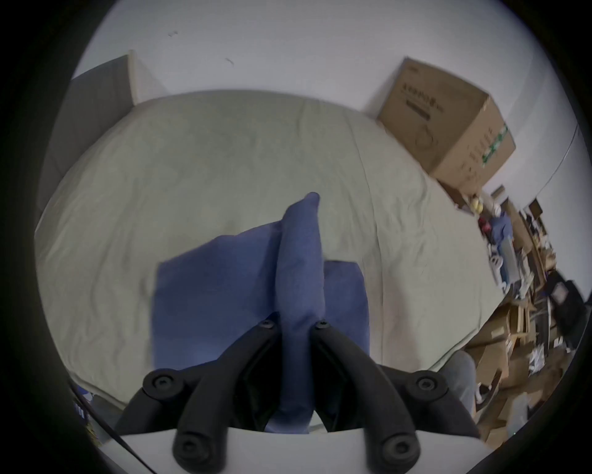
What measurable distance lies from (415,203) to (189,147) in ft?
2.008

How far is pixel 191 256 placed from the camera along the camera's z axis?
0.688 feet

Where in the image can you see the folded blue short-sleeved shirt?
[208,295]

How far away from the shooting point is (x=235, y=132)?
1.315ft

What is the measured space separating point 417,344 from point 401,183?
43.7 centimetres

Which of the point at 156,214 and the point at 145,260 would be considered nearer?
the point at 145,260

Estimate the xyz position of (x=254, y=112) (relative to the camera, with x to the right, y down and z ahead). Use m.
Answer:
(-0.144, -0.433, 0.496)

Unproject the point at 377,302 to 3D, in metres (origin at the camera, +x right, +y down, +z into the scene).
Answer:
(0.126, 0.102, 0.242)

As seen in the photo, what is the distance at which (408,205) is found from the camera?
1.315 ft

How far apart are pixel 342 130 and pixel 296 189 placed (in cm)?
41.0

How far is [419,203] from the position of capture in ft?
1.401

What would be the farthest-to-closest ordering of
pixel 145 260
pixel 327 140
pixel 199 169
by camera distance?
pixel 327 140
pixel 199 169
pixel 145 260

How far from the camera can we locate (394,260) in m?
0.293

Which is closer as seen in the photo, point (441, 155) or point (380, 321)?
point (380, 321)

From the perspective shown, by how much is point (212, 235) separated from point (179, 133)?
1.249 ft

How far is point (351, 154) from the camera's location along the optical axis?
1.512 ft

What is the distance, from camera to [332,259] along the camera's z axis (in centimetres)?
26.4

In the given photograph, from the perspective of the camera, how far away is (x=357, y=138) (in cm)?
55.0
